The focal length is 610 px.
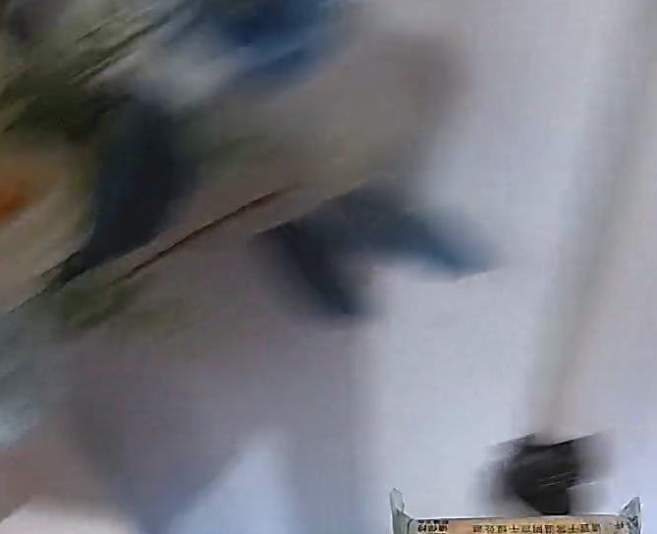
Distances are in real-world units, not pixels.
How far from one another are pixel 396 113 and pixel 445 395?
0.134 metres

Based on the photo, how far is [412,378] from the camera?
27.6cm

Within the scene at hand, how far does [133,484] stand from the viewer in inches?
13.02

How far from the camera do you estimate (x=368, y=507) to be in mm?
308

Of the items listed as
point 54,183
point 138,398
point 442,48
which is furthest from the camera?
point 138,398

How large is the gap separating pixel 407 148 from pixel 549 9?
0.076 meters

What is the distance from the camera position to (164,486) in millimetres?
328

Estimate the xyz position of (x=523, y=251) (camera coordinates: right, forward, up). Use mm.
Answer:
(80, 240, 8)

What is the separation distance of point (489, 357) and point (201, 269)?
138 mm

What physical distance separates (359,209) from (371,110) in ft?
0.129

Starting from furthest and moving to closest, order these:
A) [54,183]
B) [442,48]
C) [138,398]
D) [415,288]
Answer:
[138,398] → [415,288] → [442,48] → [54,183]

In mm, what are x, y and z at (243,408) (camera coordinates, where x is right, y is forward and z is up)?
(-45, 301, -70)

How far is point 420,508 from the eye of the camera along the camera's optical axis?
304 mm

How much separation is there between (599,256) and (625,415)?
0.298 feet

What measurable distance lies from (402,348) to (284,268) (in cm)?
6.5

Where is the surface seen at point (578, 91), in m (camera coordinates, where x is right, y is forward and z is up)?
(0.087, 0.206, 0.070)

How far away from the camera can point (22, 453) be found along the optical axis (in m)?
0.227

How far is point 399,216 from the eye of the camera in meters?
0.239

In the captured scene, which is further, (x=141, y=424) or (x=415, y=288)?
(x=141, y=424)

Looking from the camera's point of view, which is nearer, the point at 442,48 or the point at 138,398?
the point at 442,48

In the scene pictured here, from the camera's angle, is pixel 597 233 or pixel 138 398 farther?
pixel 138 398

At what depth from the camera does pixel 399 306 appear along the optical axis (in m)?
0.261

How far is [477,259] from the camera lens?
0.245 meters
